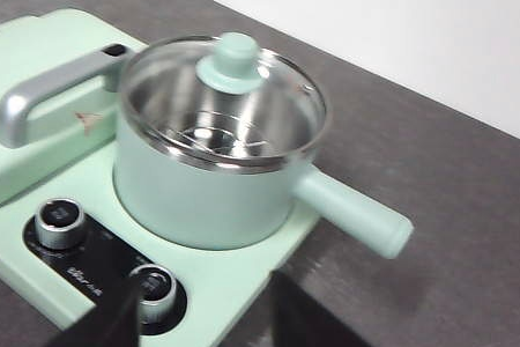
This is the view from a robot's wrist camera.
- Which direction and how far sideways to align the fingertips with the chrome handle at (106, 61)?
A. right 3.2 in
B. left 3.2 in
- B
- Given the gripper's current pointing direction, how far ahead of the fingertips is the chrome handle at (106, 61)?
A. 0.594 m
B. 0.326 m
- B
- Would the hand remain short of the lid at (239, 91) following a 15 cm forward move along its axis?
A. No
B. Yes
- B
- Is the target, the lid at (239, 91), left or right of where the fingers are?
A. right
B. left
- A
